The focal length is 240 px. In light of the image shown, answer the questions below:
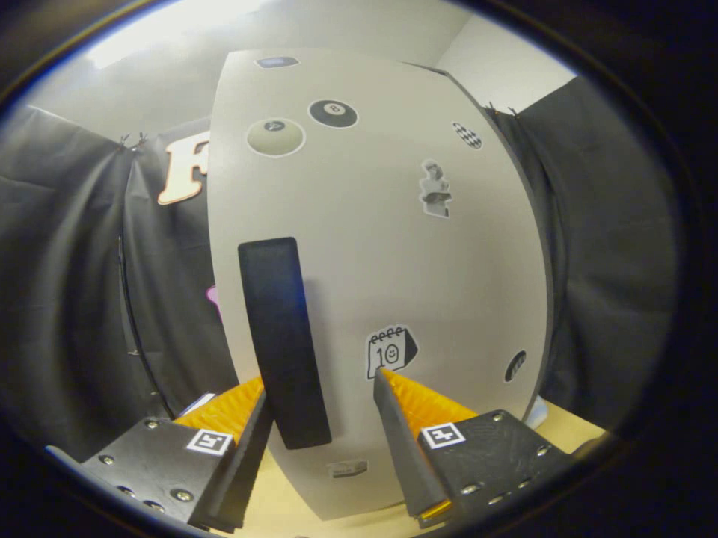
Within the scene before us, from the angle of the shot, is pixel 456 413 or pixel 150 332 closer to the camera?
pixel 456 413

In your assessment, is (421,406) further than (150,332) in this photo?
No

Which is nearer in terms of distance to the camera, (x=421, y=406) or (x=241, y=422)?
(x=241, y=422)

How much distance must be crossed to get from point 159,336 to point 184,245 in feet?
1.209

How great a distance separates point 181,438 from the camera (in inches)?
1.93

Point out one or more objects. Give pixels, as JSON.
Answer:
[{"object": "cabinet door", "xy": [438, 284]}]

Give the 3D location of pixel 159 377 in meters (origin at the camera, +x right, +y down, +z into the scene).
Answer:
(-0.692, 0.445, 0.569)

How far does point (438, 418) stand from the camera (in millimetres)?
87

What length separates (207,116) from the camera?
659 millimetres

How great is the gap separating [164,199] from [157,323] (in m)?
0.498

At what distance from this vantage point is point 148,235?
1.974 ft

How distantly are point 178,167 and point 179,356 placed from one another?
77.3 cm

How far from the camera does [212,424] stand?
7.0 centimetres

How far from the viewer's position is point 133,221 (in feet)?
1.927

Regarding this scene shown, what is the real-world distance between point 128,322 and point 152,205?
49.4 centimetres

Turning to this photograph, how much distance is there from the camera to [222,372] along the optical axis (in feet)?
2.052

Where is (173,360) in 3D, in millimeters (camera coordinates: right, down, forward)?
(-606, 351, 590)

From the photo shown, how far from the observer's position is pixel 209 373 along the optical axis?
61.5cm
